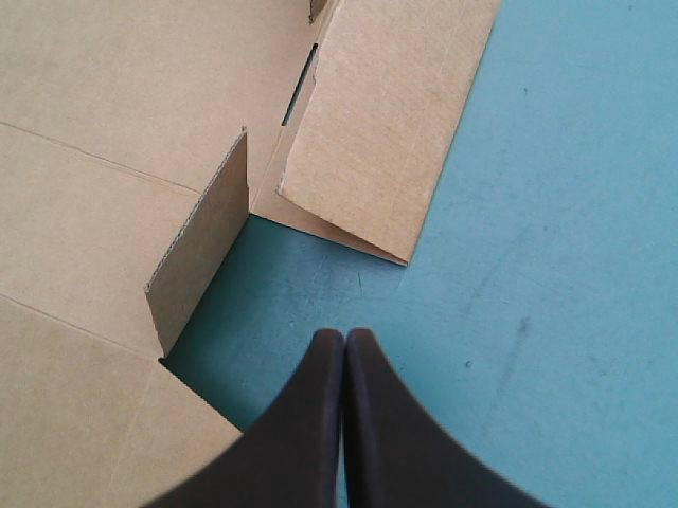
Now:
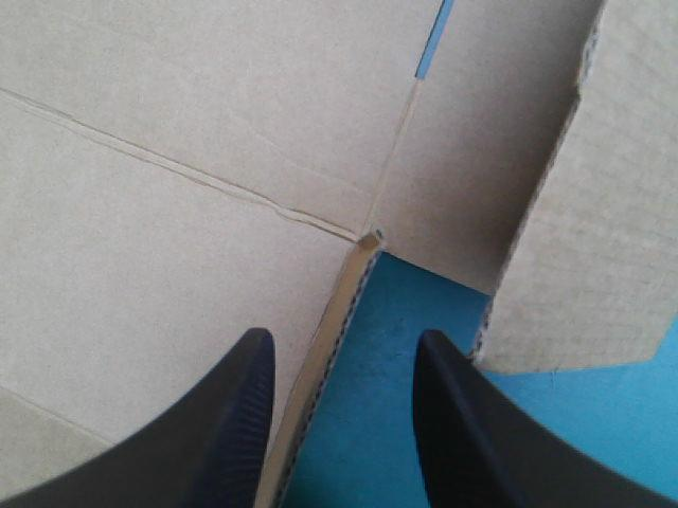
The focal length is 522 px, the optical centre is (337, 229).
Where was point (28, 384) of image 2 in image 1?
[17, 293]
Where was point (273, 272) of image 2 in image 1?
hidden
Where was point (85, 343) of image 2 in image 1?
[66, 266]
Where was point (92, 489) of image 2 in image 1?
on the gripper
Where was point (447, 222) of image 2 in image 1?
hidden
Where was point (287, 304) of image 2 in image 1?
hidden
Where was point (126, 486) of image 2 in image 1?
on the gripper
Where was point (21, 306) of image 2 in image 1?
[27, 242]
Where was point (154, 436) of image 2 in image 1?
on the gripper
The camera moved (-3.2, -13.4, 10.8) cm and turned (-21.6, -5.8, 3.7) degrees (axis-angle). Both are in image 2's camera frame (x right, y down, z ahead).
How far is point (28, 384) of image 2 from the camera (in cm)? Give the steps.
Match in image 1: (17, 293)
Lens distortion: small
Without the rotation = (17, 293) rotated by (21.6, 5.8, -3.7) degrees = (79, 113)
Parallax in y = 113 - 384 = -271 px
Pixels from centre = 113 - 229 = -116 px
Depth = (focal length × move down - pixels from centre × move ahead) / parallax = (522 × (-13.4) - (-116) × 10.8) / (-271) = (-6994.8 - (-1252.8)) / (-271) = -5742 / (-271) = 21.2 cm
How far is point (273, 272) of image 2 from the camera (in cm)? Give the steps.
Match in image 1: hidden, so can't triangulate
Estimated depth ≈ 19.3 cm
